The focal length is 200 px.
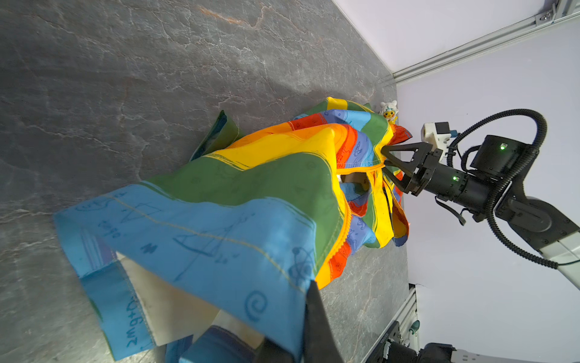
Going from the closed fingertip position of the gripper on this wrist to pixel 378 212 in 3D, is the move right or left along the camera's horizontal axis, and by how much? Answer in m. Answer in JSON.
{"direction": "right", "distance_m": 0.172}

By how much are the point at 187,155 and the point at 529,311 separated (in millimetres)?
894

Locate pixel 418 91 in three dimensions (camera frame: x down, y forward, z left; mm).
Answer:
(-294, 736, -451)

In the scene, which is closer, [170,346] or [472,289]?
[170,346]

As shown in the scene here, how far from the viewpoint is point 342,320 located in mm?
376

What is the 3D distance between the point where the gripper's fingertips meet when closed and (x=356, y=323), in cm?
40.5

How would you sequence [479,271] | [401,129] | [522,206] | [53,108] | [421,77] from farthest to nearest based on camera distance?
[421,77] → [479,271] → [401,129] → [522,206] → [53,108]

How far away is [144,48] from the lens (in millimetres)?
179

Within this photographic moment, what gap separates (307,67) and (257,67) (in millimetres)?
117

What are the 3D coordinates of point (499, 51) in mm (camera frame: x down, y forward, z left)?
(-350, 599, -607)

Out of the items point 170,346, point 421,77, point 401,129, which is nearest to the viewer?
point 170,346

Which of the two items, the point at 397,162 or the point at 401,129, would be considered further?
the point at 401,129

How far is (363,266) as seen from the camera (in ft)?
1.479

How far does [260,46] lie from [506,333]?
0.923m

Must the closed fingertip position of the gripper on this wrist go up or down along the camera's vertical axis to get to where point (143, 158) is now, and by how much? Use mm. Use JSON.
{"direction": "up", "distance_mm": 67}

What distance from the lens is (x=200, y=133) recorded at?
0.688 ft

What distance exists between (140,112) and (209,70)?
0.274 ft

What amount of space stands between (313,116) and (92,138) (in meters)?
0.230

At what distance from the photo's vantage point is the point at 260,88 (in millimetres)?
272

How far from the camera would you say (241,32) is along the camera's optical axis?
25.6cm

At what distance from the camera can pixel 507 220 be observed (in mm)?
329

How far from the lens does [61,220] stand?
136 mm

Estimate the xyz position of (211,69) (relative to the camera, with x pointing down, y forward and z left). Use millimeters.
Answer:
(-112, 224, 90)

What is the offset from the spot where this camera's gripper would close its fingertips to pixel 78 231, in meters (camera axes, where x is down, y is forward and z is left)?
(-0.017, 0.044, 0.145)

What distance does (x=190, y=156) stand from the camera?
0.201m

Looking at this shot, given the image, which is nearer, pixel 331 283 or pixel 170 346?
pixel 170 346

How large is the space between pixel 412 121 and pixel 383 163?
1.471 ft
